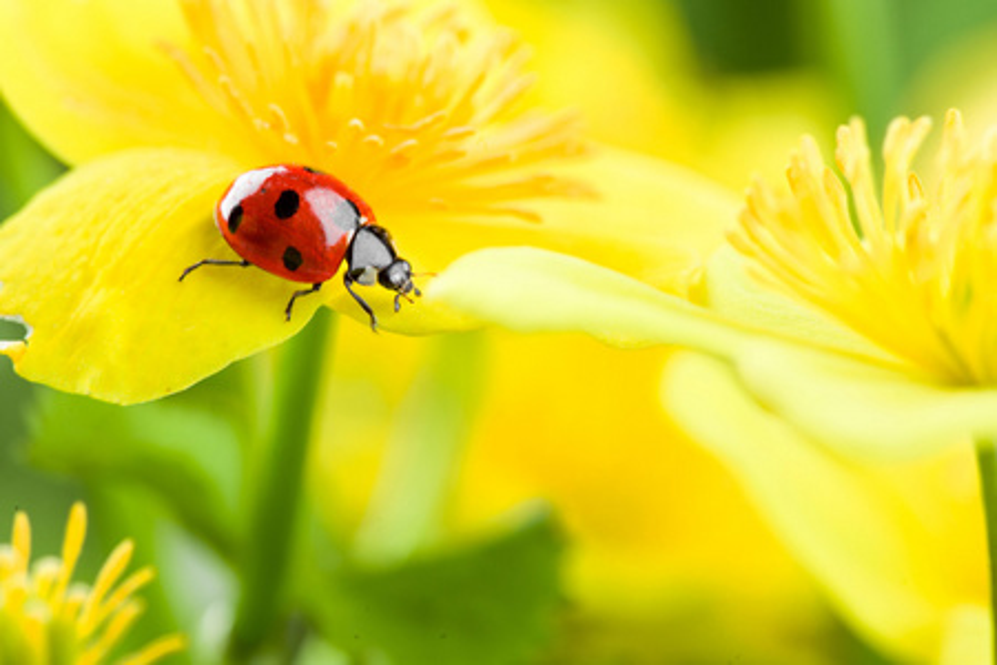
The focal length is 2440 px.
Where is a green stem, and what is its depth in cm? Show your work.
Location: (278, 486)
Opposite edges: (247, 659), (322, 309)
Apparent size = sqrt((322 - 247)^2 + (659 - 309)^2) = 358 px
Physical size: about 1.4 cm
Distance from the camera = focal length * physical size / apparent size = 2440 * 1.4 / 358 = 9.5 cm
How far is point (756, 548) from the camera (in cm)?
12.3
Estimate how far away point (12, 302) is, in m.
0.086
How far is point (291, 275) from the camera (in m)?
0.089
